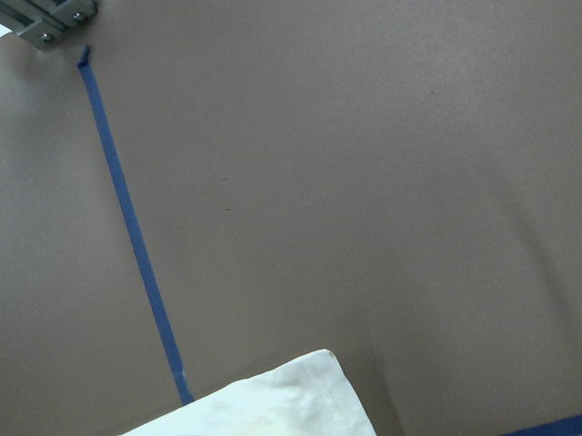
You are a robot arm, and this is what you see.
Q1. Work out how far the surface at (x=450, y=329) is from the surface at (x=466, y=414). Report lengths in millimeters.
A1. 48

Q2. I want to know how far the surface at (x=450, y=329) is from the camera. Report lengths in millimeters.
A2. 246

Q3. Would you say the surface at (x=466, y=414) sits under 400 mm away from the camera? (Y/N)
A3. Y

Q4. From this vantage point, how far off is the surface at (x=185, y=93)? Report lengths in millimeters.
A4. 308

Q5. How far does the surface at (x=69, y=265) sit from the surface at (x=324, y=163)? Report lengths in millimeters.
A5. 213

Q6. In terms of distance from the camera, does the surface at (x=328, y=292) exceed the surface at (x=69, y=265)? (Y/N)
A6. N

